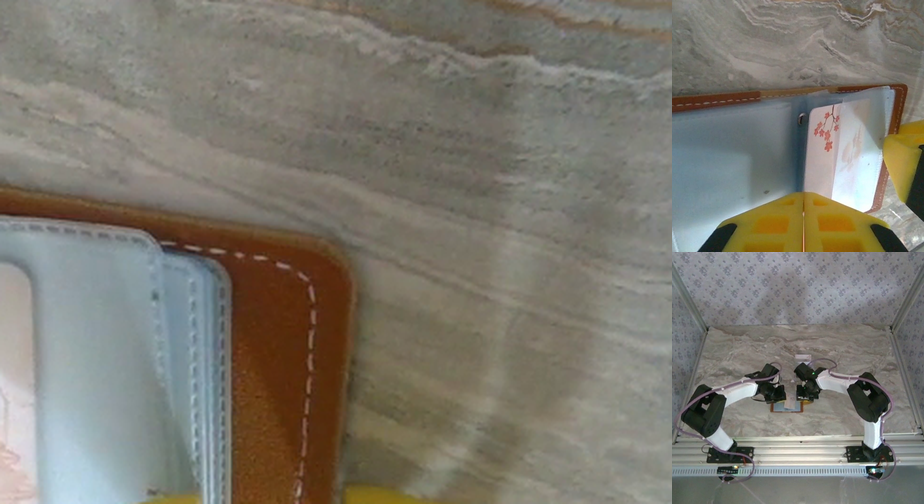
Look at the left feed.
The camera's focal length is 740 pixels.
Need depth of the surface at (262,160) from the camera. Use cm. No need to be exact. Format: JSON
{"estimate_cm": 8}
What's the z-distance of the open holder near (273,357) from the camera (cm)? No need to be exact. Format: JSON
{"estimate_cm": 8}
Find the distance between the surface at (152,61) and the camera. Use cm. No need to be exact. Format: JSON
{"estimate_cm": 8}
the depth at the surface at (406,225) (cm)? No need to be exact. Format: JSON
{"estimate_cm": 8}
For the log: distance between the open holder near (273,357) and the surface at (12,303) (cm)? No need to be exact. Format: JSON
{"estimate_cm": 3}
